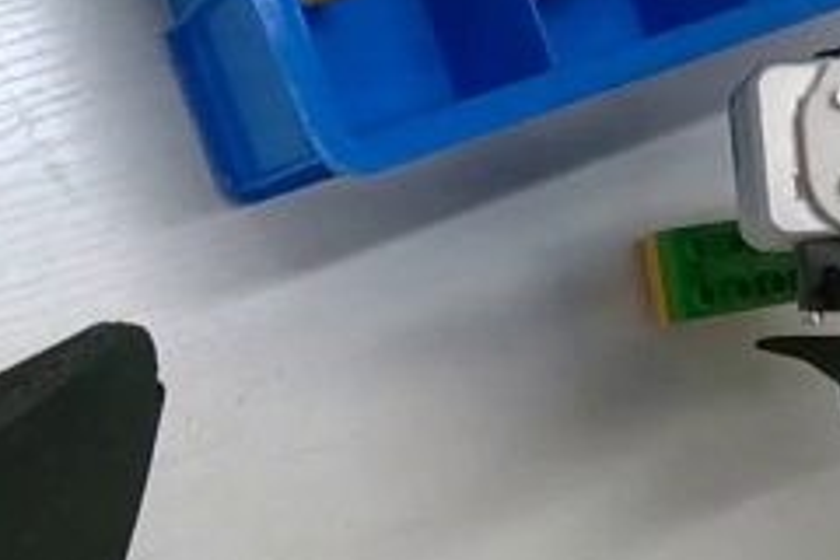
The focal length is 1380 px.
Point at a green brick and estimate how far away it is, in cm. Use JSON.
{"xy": [708, 271], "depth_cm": 46.7}
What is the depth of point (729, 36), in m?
0.411
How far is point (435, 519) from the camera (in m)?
0.428
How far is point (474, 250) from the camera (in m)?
0.449
